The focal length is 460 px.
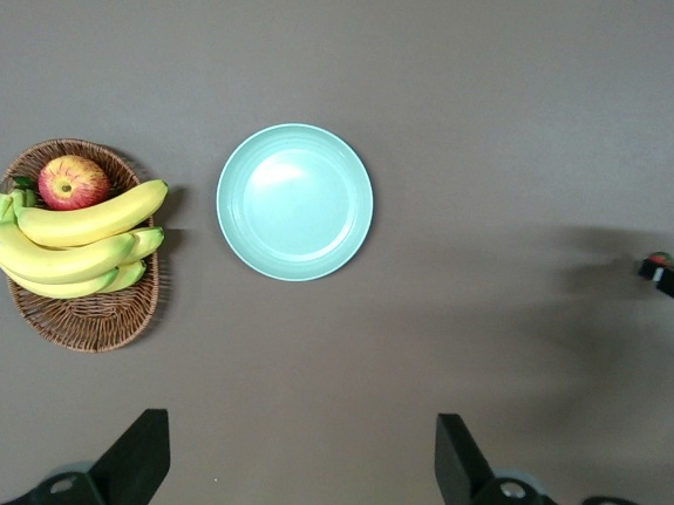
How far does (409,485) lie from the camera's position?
0.66 m

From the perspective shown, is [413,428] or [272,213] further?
[413,428]

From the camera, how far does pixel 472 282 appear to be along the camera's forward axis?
0.61 m

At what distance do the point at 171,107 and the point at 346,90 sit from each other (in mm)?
225

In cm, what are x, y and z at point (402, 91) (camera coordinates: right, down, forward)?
(8.3, -20.2, 57.8)

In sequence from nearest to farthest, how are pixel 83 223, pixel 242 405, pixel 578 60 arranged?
pixel 83 223, pixel 578 60, pixel 242 405

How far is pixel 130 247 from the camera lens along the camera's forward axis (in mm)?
536

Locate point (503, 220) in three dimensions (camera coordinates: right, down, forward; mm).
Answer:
(218, -41, 599)

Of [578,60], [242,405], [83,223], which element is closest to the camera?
[83,223]

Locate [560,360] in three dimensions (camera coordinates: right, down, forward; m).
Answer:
(0.310, 0.150, 0.625)

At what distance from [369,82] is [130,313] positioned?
43.9cm

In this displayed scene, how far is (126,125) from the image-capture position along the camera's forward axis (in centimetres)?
58.9

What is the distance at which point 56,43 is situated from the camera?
1.887ft

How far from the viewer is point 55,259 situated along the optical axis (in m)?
0.51

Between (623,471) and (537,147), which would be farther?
(623,471)

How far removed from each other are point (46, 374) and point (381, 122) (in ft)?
1.94

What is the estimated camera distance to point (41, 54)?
0.58 meters

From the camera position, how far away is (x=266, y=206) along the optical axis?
0.59m

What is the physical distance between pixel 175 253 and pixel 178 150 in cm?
13.7

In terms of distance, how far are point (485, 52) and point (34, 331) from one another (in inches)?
28.14

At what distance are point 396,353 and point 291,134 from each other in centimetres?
32.5

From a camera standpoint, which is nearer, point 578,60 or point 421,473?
point 578,60

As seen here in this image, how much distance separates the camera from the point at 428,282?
612 millimetres
